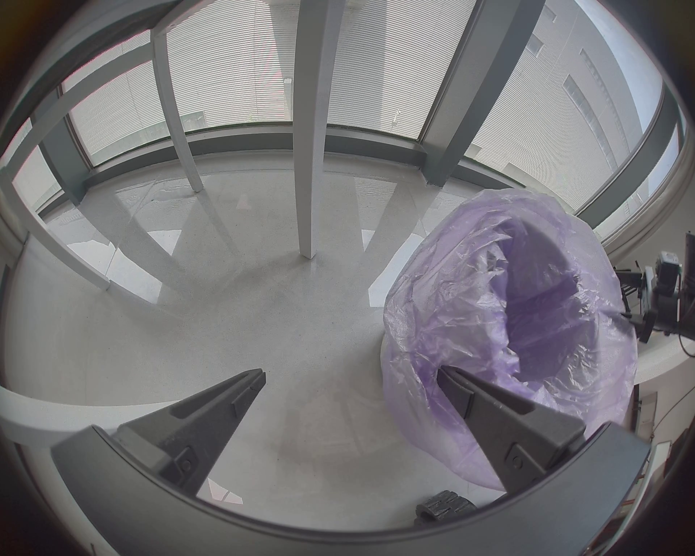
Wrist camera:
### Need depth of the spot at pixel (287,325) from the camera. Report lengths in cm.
28.8 centimeters

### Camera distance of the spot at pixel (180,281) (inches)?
11.0 inches

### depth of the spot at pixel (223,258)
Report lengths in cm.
31.5 centimeters

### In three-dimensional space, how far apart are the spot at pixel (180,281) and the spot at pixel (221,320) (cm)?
12.2 centimeters

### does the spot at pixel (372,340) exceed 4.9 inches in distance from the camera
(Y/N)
Y

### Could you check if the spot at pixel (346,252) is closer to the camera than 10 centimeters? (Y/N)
N

